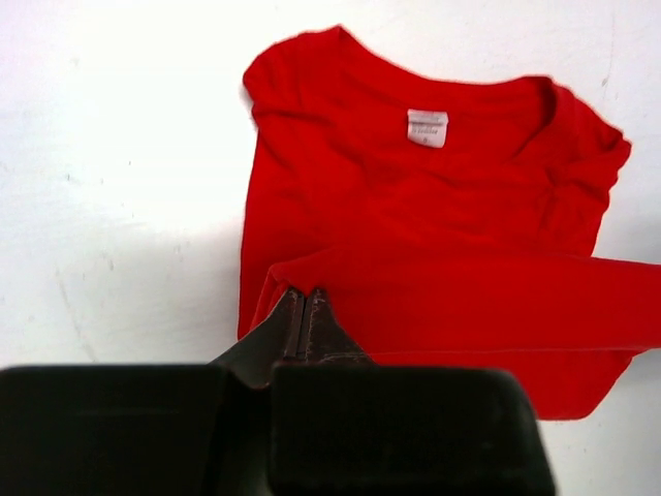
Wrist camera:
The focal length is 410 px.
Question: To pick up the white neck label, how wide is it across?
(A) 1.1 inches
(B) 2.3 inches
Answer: A

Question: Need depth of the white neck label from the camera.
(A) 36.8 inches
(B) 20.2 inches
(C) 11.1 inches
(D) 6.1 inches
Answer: C

